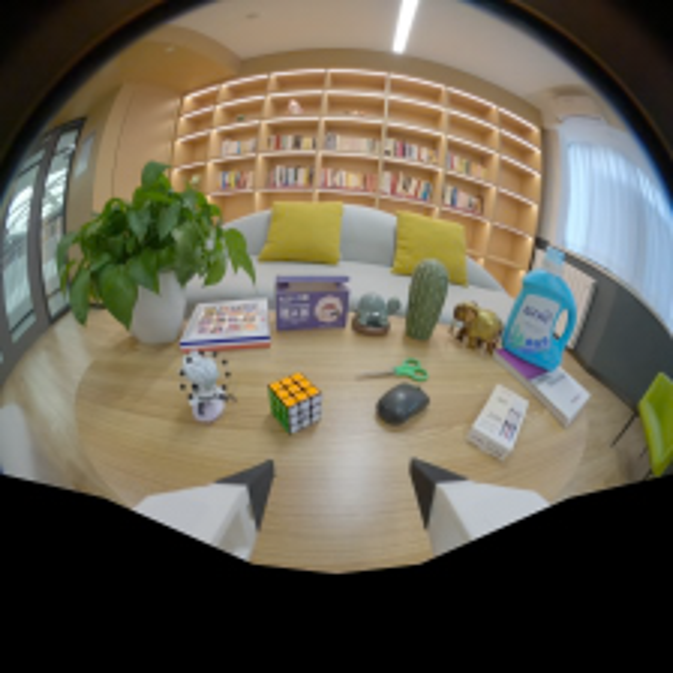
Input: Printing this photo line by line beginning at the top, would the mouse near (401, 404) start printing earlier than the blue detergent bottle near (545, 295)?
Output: no
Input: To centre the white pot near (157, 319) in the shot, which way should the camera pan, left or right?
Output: left
